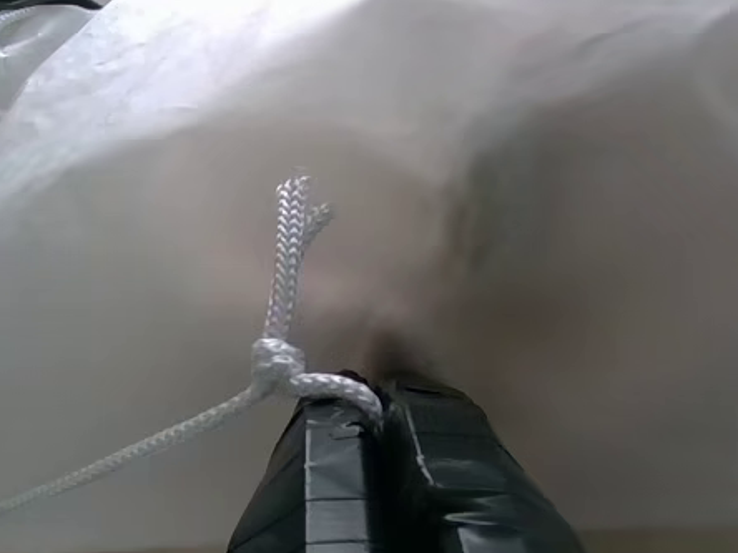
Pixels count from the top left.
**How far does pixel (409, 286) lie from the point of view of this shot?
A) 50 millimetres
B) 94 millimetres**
B)

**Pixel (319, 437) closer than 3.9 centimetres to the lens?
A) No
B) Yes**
A)

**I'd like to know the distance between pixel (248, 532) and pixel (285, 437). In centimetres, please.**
1.6 centimetres

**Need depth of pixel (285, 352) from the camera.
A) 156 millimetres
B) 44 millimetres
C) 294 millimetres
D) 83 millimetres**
D)

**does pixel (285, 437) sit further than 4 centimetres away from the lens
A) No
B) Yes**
B)

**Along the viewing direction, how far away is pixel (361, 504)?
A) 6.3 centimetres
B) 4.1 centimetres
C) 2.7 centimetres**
A)

